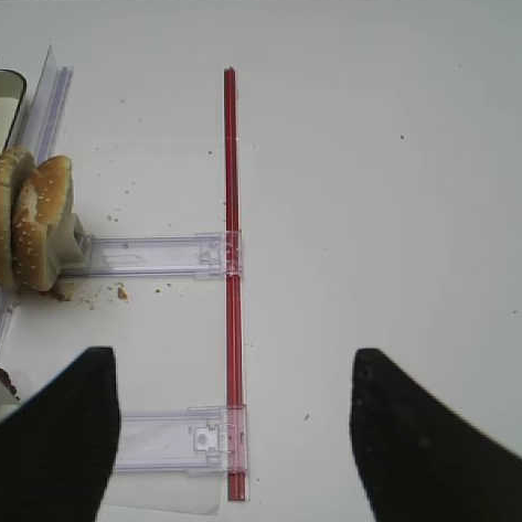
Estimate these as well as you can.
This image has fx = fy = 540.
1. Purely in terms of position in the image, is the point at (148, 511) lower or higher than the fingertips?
lower
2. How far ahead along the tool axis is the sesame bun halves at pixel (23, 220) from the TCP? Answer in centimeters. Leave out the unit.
21.3
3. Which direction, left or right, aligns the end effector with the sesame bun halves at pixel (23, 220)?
left
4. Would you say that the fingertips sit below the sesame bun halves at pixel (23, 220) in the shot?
yes
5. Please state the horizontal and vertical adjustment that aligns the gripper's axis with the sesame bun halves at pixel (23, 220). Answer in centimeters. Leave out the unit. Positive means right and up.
-12.8, -3.6
